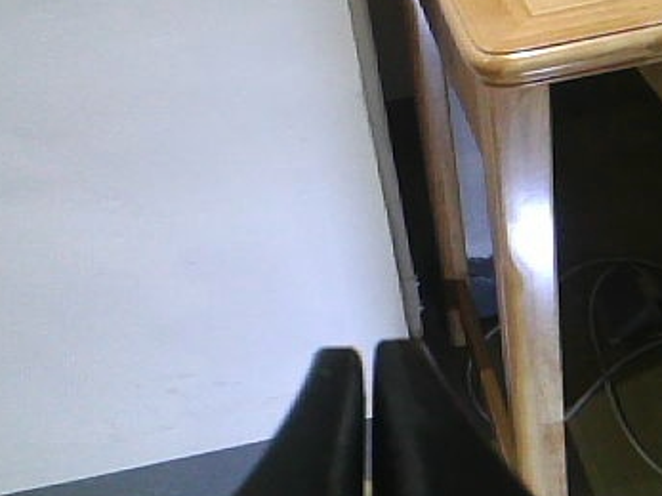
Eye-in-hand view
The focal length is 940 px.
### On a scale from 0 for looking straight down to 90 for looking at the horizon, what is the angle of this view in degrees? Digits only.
51

